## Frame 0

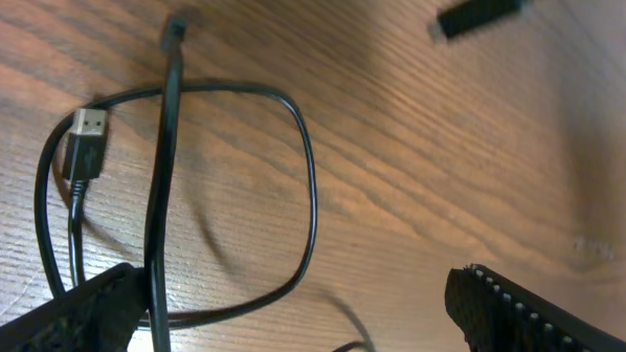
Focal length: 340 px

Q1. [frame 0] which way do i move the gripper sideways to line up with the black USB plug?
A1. left

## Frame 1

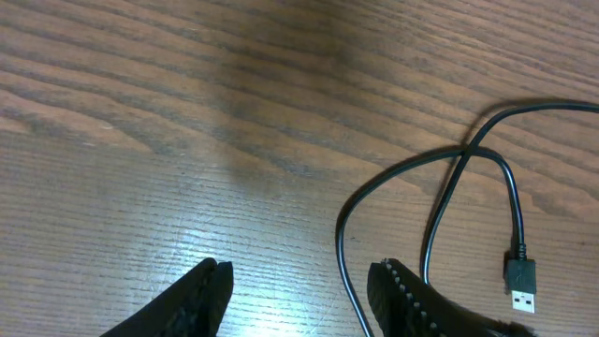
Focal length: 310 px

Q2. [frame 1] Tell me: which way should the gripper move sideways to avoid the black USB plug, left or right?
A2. left

